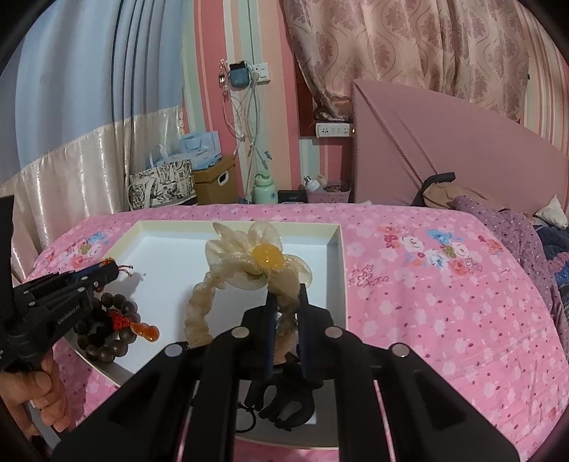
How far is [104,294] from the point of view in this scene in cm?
19.7

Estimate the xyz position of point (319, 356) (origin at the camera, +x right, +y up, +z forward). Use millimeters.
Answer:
(12, -44, 69)

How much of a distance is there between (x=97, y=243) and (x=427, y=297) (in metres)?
0.55

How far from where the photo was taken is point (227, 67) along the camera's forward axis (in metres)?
0.74

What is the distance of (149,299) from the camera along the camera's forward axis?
22.5 centimetres

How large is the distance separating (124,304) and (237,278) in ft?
0.63

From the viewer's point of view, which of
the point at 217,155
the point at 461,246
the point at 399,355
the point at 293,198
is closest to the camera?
the point at 399,355

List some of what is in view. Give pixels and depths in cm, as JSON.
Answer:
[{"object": "bed", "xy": [445, 291], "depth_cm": 19.2}, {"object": "cream scrunchie", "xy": [254, 265], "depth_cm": 11.0}]

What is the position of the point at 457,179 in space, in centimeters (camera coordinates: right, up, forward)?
(79.4, 24.9, 75.5)

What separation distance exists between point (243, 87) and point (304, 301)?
3.248ft

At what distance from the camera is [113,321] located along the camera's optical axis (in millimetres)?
171

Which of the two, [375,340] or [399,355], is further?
[375,340]

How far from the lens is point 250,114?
876 millimetres

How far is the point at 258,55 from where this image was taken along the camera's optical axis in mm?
709

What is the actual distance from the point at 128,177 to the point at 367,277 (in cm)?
78.3

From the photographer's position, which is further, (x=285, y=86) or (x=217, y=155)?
(x=217, y=155)

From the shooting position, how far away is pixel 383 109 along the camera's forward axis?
70.7cm

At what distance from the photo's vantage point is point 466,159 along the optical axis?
0.71 meters
